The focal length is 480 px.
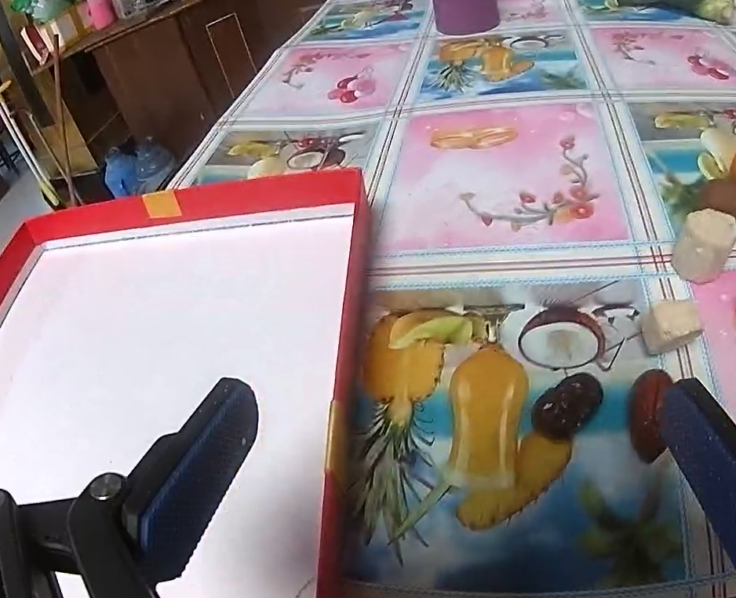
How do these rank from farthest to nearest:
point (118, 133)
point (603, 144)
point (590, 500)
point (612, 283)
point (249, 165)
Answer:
point (118, 133) > point (249, 165) > point (603, 144) > point (612, 283) > point (590, 500)

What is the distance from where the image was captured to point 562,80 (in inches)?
11.86

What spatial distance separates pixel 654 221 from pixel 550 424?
0.12 m

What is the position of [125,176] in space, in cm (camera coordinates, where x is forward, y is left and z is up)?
(150.1, 86.0, 39.0)

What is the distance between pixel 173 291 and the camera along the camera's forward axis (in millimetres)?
242

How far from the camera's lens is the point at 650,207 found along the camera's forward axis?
0.676 feet

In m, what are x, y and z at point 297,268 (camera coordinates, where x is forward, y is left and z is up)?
(0.235, 0.034, 0.015)

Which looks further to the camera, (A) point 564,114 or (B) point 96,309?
(A) point 564,114

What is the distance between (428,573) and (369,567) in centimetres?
1.9

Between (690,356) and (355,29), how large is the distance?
17.93 inches

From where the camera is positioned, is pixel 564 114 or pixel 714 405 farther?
pixel 564 114

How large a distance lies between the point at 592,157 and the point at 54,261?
1.171 feet

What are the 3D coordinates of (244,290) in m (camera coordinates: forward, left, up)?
(0.233, 0.061, 0.003)

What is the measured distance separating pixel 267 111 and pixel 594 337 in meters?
0.31

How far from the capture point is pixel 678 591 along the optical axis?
0.11 metres

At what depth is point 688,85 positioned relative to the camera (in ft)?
0.85

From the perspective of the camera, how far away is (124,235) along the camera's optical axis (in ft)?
0.93

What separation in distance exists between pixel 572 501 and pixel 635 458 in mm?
26

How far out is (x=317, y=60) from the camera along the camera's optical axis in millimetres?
415

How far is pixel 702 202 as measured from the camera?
17.8cm

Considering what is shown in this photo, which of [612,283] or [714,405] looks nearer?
[714,405]

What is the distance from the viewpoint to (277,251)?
24.5 cm

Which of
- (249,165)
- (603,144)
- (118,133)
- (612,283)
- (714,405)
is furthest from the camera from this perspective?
(118,133)
